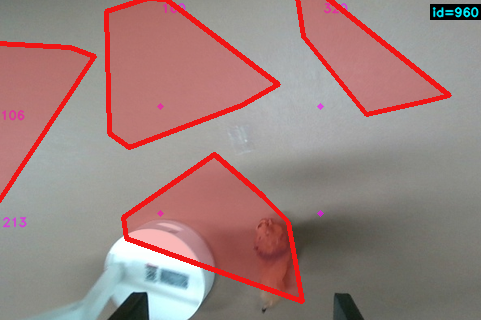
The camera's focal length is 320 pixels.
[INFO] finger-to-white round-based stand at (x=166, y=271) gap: 207 mm
